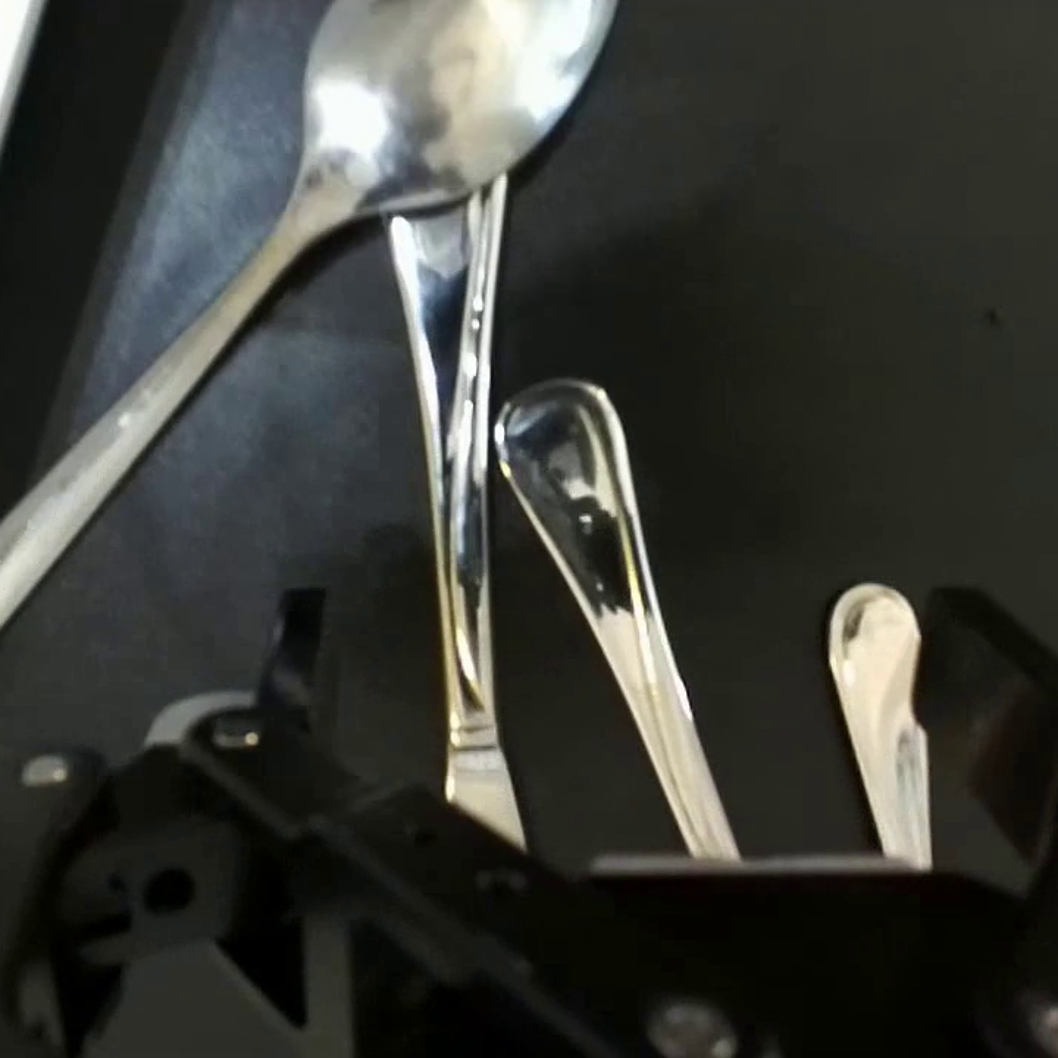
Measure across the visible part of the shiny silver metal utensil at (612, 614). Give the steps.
Physical size ≈ 9.2 cm
Edges: (541, 383), (677, 824)
Size in the image = √((677 - 541)² + (824 - 383)²) = 461 px
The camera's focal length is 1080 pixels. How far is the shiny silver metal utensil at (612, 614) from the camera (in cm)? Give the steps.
Depth = focal length × physical size / size in the image = 1080 × 9.2 / 461 = 21.6 cm
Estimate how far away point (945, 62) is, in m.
0.191
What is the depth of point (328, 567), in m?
0.208
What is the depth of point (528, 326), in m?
0.200
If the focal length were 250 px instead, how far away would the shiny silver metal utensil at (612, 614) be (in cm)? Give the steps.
Depth = focal length × physical size / size in the image = 250 × 9.2 / 461 = 5.0 cm
